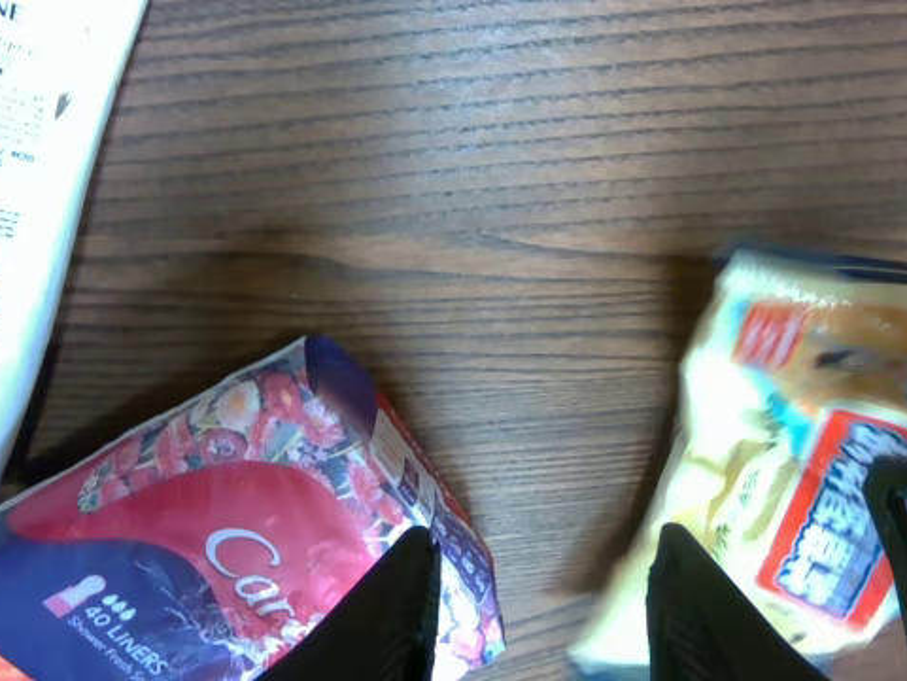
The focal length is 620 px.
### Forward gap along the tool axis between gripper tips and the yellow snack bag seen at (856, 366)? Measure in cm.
10.4 cm

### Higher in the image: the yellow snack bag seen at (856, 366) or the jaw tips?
the yellow snack bag seen at (856, 366)

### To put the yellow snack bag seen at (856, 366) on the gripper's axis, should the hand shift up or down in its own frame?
down

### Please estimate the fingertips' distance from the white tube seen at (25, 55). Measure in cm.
16.9 cm

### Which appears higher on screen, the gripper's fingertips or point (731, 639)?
the gripper's fingertips

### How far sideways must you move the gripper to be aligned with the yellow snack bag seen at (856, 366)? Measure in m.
0.105 m right

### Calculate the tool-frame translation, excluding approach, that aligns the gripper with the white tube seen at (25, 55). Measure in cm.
12.3 cm left and 7.0 cm up

